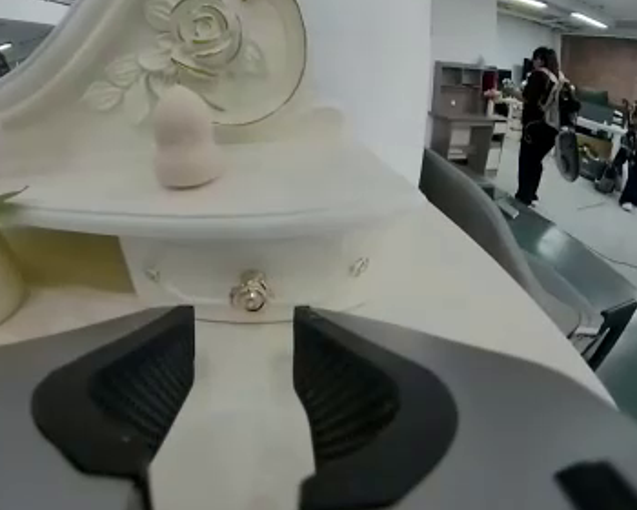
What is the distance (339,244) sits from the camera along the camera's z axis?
0.164 metres

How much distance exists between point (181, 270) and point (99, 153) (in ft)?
0.547

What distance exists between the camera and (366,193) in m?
0.146

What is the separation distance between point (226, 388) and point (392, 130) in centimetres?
27.7

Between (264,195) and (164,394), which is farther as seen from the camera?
(264,195)

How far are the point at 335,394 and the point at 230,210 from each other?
0.087 meters

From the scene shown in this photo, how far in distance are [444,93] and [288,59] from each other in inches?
138.64

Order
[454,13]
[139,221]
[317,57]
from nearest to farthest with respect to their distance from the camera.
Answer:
[139,221] → [317,57] → [454,13]

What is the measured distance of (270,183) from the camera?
15.1 cm

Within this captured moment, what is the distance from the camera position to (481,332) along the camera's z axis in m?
0.192

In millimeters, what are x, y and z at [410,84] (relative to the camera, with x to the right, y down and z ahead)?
(106, -170, 259)

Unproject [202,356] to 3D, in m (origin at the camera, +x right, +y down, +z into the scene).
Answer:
(-0.067, 0.065, 0.163)

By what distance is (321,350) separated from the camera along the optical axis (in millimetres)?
95

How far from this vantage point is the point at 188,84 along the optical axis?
0.176 meters

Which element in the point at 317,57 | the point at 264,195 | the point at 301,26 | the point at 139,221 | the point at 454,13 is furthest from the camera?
the point at 454,13

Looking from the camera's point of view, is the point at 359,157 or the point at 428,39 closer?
the point at 359,157

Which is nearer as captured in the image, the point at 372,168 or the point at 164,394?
the point at 164,394

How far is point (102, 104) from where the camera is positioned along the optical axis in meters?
0.170

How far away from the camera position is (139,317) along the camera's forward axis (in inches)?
3.30

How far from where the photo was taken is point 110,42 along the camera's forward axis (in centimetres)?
13.7

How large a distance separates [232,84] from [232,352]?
0.660 feet

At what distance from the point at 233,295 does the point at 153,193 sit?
0.241ft

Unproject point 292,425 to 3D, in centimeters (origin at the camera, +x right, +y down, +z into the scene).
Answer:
(-1.0, 8.7, 14.0)
